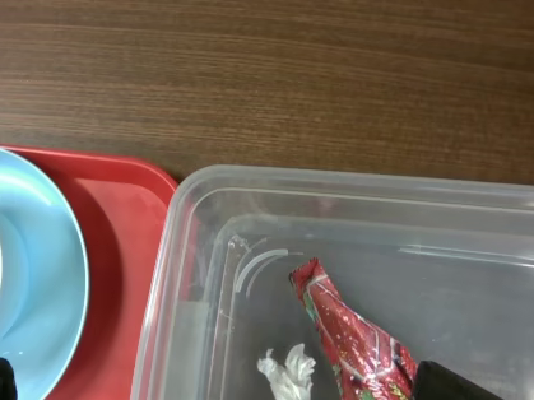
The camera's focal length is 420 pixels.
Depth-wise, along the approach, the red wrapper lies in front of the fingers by 3.7 in.
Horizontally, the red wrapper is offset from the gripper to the right.
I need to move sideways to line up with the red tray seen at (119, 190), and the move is 2.4 in to the left.
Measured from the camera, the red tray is 10.5 in away.
